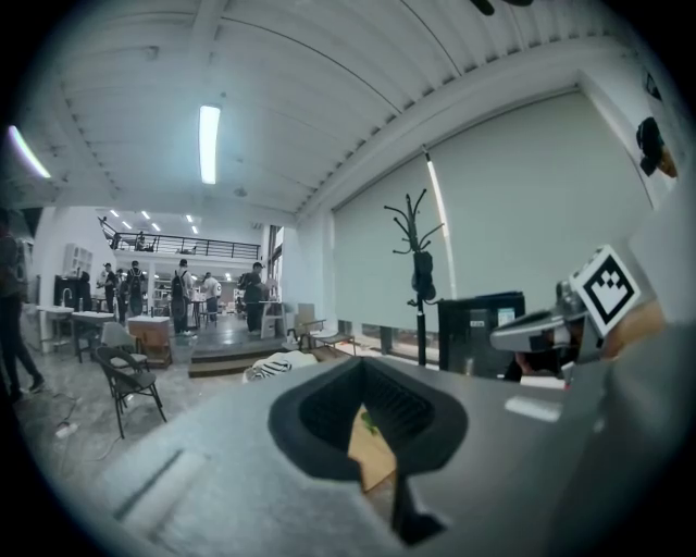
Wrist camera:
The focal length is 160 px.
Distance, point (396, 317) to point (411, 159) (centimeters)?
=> 168.8 cm
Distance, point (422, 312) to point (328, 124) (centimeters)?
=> 196.8 cm
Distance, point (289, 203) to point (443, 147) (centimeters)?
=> 262.5 cm
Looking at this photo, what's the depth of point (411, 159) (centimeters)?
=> 149.7 cm
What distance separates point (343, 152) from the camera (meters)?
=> 1.792 m
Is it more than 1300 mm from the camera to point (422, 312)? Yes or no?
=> no
